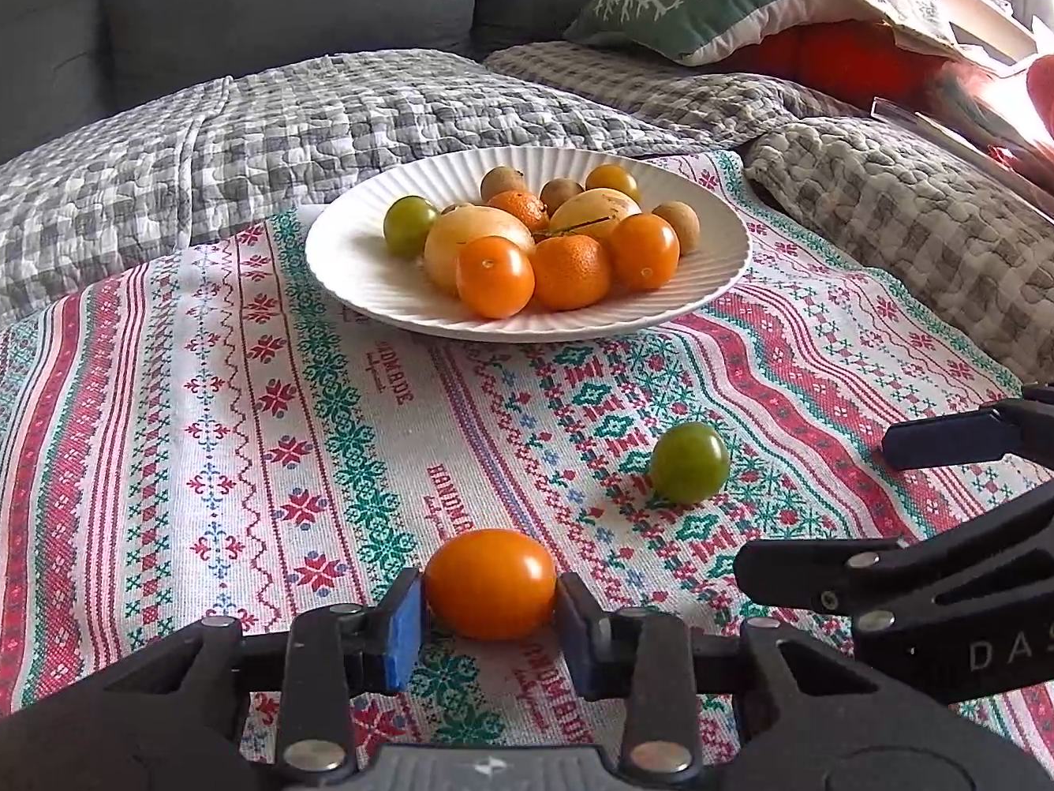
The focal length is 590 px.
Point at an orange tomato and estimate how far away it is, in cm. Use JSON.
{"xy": [489, 582], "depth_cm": 13.9}
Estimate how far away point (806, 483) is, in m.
0.19
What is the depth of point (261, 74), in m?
0.62
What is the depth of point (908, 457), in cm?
18.0
